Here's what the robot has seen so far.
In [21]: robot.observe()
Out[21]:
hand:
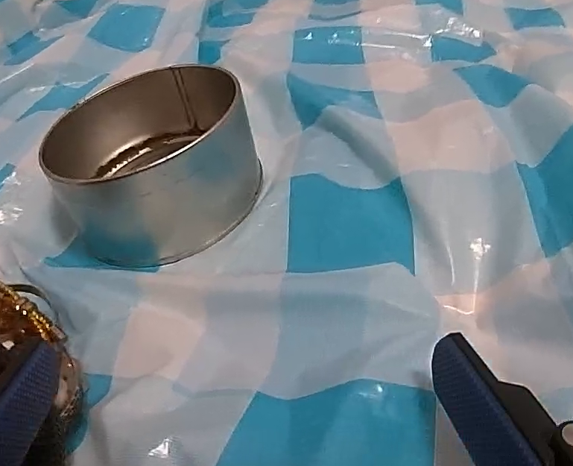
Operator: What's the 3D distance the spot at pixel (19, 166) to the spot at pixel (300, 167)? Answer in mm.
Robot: about 159 millimeters
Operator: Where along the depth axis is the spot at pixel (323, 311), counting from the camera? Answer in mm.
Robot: about 154 millimeters
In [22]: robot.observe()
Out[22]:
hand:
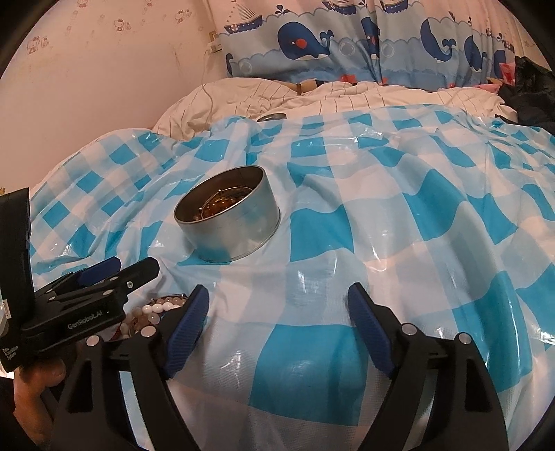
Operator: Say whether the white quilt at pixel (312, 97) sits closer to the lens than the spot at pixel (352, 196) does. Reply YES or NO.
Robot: NO
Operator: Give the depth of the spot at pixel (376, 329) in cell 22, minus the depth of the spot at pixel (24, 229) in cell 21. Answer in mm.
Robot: -130 millimeters
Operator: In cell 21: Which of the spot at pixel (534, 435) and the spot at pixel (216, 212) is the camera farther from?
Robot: the spot at pixel (216, 212)
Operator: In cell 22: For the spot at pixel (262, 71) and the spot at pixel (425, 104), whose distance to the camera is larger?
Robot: the spot at pixel (262, 71)
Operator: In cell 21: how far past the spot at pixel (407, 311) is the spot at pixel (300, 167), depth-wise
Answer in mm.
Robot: about 68 millimeters
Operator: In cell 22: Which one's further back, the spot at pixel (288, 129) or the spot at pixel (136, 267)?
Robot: the spot at pixel (288, 129)
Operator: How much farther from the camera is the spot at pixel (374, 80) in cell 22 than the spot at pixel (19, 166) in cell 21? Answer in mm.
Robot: 503 millimeters
